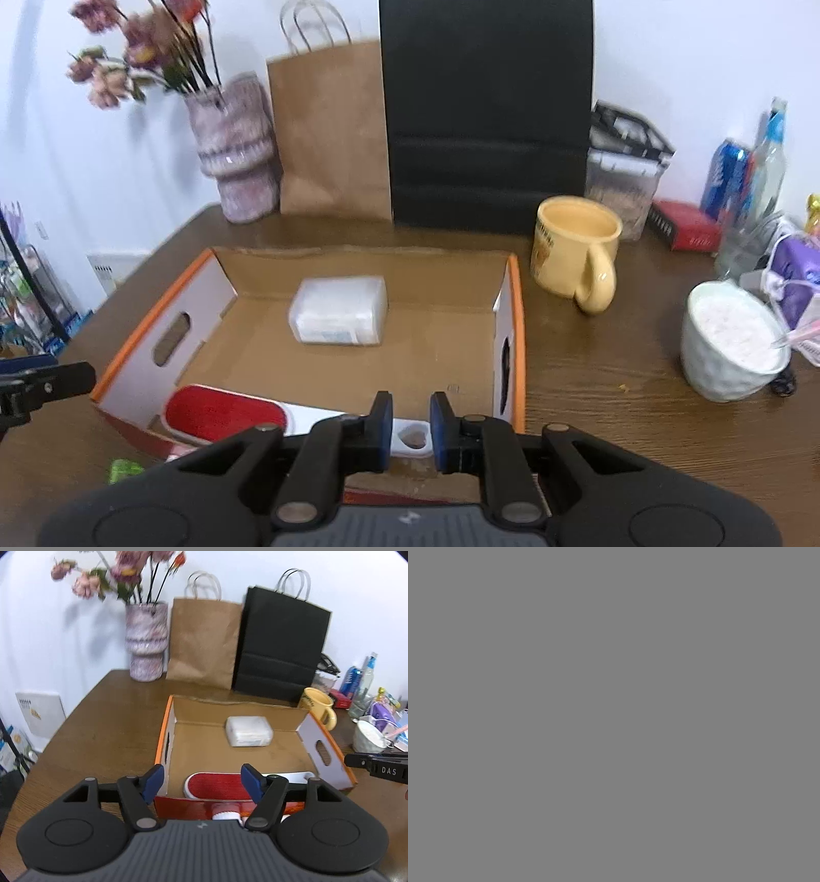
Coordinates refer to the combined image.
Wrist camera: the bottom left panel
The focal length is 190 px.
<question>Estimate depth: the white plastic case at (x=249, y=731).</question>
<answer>Maybe 36.9 cm.</answer>
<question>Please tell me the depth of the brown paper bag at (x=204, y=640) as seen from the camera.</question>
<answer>Roughly 52.5 cm from the viewpoint.</answer>
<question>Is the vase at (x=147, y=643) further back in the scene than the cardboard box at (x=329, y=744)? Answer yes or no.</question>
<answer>Yes.</answer>
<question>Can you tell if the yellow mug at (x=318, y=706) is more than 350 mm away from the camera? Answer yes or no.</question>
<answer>Yes.</answer>
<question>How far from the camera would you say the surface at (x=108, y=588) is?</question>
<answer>Approximately 36.2 cm.</answer>
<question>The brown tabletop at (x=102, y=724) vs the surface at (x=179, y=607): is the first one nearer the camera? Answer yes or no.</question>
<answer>Yes.</answer>
